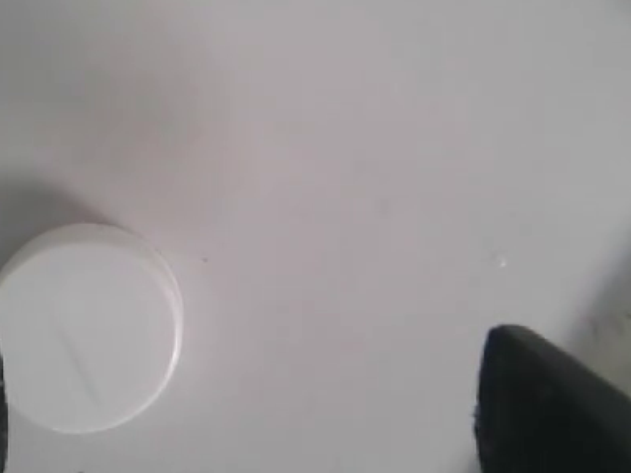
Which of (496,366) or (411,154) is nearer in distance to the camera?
(496,366)

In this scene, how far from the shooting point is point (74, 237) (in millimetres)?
154

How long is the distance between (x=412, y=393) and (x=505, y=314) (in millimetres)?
27

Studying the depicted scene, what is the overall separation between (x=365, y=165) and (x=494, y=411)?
66mm

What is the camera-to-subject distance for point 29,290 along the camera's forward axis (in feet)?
0.493

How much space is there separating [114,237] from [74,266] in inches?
0.40

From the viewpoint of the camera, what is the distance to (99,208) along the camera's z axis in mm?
161

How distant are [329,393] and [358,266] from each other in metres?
0.029

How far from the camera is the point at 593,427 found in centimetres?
9.3

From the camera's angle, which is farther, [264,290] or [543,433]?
[264,290]

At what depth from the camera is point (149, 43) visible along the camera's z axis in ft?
0.514

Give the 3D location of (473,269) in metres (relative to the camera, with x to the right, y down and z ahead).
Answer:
(0.034, 0.007, 0.179)

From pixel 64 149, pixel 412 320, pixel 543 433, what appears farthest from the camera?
pixel 412 320

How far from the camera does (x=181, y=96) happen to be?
16.0cm

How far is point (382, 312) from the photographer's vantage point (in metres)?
0.176

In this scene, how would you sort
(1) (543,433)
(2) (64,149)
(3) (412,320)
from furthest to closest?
(3) (412,320) > (2) (64,149) > (1) (543,433)

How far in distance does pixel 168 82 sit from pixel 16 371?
2.56 inches

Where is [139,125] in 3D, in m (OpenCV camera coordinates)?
(-0.036, -0.023, 0.159)

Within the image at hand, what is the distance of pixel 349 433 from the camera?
18.0cm

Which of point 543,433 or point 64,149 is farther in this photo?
point 64,149

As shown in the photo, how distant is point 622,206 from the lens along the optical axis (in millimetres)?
183

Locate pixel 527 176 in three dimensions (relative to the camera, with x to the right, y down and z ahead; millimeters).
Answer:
(46, -13, 177)

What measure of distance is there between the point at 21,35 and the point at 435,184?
0.303ft
